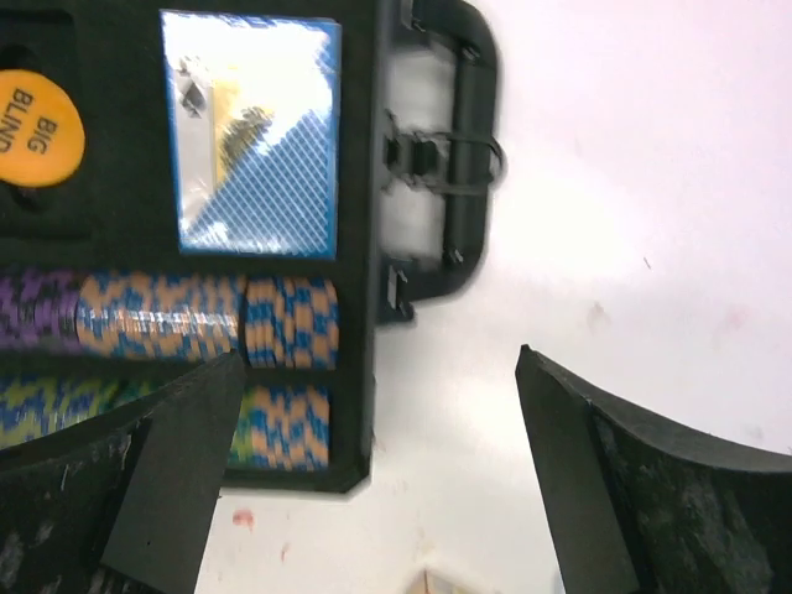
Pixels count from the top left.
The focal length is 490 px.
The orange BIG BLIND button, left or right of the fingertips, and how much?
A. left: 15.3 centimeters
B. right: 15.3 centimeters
A
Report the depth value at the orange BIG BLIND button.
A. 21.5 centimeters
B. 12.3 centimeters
A
